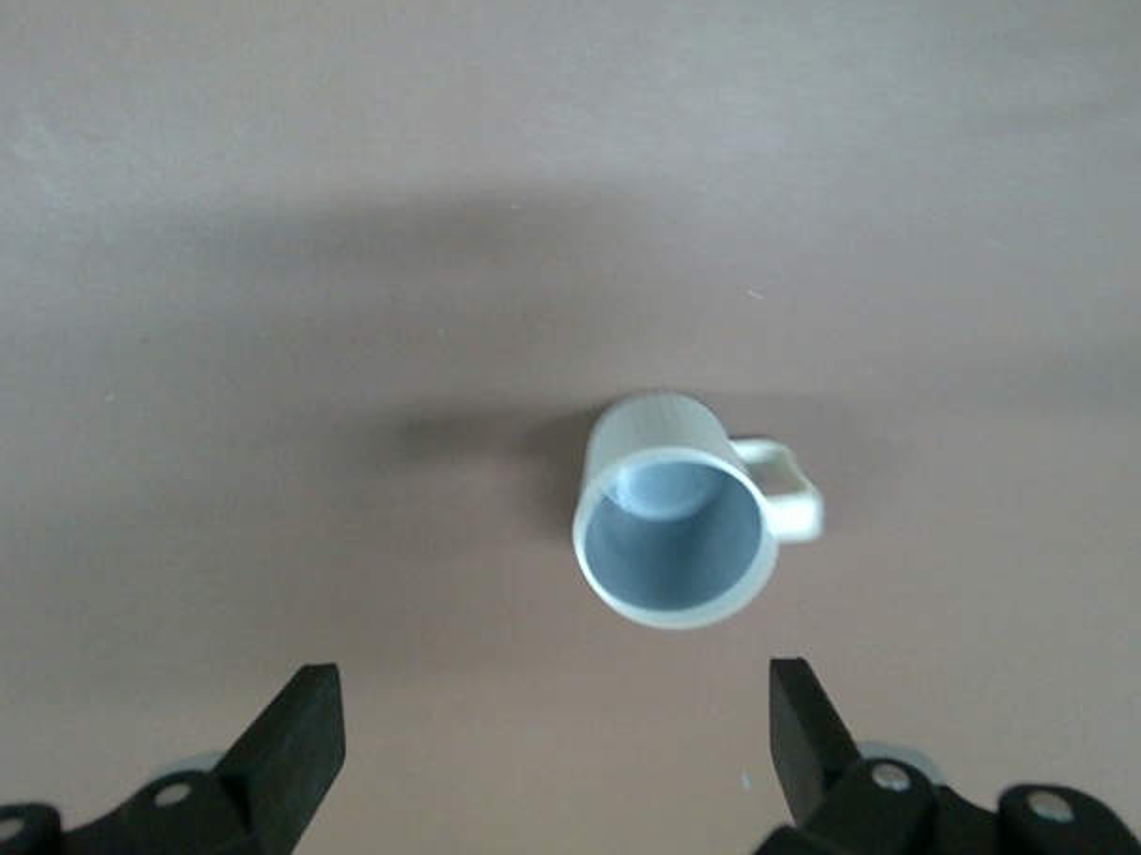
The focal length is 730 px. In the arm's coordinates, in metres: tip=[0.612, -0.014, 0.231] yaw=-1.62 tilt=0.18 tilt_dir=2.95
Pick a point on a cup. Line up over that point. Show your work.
Cup: at (677, 512)
Where the gripper would land: (592, 391)
Offset right in the image ≈ 0.046 m
Offset up in the image ≈ -0.068 m
Image right, in the arm's axes = (cos(yaw), sin(yaw)) = (cos(-1.62), sin(-1.62)) = (-0.049, -0.999)
Image up, in the arm's axes = (-sin(yaw), cos(yaw)) = (0.999, -0.049)
Move = offset right × image right + offset up × image up = 0.046 × (-0.049, -0.999) + (-0.068) × (0.999, -0.049) = (-0.070, -0.043) m
Goal = tip + move = (0.612, -0.014) + (-0.070, -0.043) = (0.542, -0.057) m
Length of the move = √((-0.070)² + (-0.043)²) = 0.082 m
Lined up before the move (within 0.02 m)? 0.082 ≥ 0.02, so no
